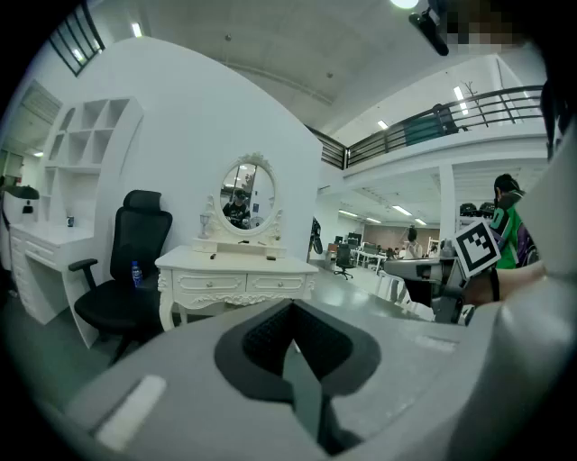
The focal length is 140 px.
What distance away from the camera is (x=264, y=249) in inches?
43.58

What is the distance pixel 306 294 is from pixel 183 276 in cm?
77.2

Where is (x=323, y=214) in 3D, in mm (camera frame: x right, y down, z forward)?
(1122, -595, 4424)

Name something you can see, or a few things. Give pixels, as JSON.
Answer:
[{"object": "blue bottle", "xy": [135, 273]}]

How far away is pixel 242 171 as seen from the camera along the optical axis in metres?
1.044

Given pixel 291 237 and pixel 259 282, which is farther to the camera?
pixel 291 237

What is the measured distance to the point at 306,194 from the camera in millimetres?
1327

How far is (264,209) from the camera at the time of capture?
3.850 ft

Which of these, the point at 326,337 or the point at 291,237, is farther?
the point at 291,237

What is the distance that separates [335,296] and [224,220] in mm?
2467

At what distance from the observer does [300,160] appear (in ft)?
4.105

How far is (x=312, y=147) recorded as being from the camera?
1311 mm

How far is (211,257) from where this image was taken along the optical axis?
2.441ft

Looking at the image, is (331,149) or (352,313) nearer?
(352,313)

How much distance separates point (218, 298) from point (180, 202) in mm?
812

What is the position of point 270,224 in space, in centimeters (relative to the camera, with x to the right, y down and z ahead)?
(-16.0, -6.9, 116.4)

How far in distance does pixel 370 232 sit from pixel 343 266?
218.8 centimetres

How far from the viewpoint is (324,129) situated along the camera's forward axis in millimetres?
3566
